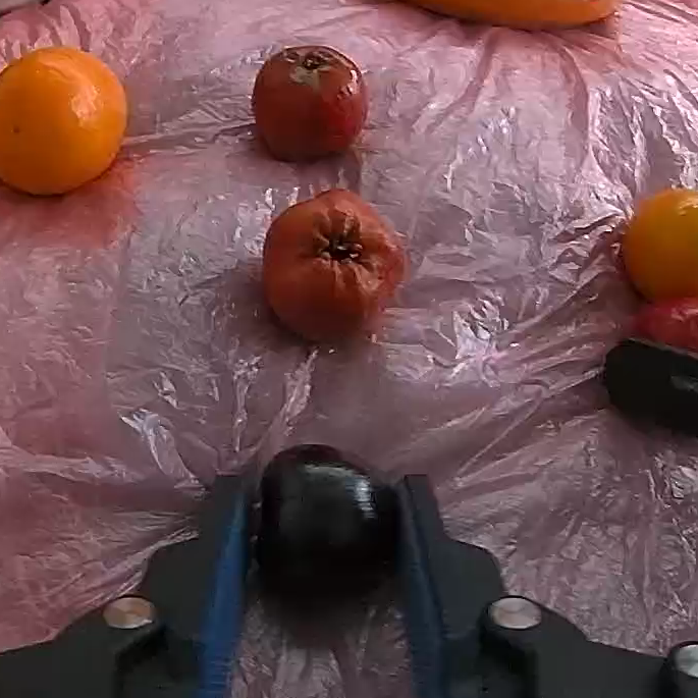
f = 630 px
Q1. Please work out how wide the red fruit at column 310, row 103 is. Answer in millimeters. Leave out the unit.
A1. 31

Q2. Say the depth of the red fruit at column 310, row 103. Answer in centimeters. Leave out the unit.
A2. 15.5

